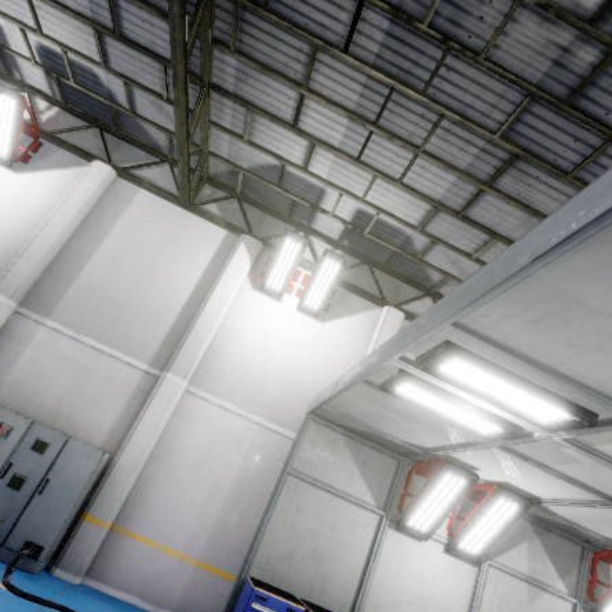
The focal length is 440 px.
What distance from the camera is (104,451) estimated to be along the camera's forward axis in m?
8.64

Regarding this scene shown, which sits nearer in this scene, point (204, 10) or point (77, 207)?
point (204, 10)

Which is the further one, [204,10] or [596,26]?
[204,10]

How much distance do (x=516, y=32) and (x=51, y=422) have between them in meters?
10.2

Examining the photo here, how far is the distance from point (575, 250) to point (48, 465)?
8712 mm

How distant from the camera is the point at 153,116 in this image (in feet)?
34.8

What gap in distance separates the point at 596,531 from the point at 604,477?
3175 millimetres

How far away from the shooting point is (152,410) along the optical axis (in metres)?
8.93

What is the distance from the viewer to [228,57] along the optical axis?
849 centimetres

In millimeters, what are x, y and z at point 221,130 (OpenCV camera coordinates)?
(-1852, -3788, 10005)

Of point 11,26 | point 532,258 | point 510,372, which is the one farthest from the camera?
point 11,26

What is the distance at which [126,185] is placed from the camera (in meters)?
11.0

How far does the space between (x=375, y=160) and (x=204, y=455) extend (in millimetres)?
6980

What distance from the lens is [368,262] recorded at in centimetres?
1174

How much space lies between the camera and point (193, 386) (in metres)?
9.52

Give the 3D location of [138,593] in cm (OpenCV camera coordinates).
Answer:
(-313, 539, 783)

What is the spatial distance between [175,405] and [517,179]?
7.95 m

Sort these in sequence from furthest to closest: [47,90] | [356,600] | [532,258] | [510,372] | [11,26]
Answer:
[47,90] → [11,26] → [356,600] → [510,372] → [532,258]

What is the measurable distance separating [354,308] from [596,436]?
7141mm

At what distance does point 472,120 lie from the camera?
7.60 meters

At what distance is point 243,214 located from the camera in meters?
11.5

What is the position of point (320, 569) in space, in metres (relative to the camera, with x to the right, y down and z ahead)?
(0.24, 4.38, 6.94)

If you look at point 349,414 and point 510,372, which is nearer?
point 510,372
